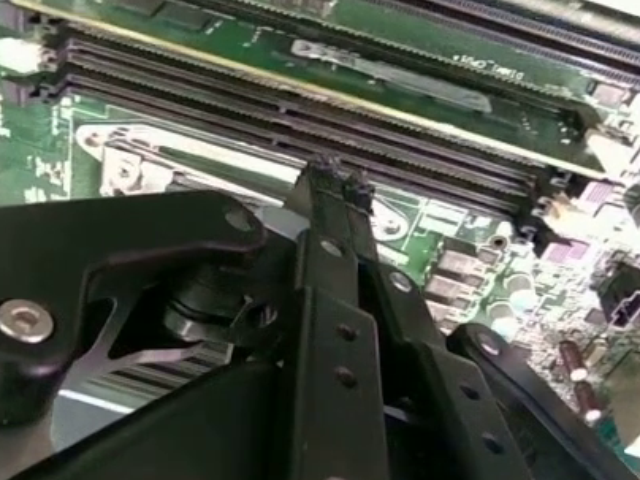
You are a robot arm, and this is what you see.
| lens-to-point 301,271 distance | 0.11 m |
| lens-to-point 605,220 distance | 0.18 m |
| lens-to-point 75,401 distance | 0.25 m |
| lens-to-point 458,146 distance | 0.17 m |
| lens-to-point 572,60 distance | 0.15 m |
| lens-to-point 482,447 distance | 0.08 m |
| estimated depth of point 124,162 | 0.18 m |
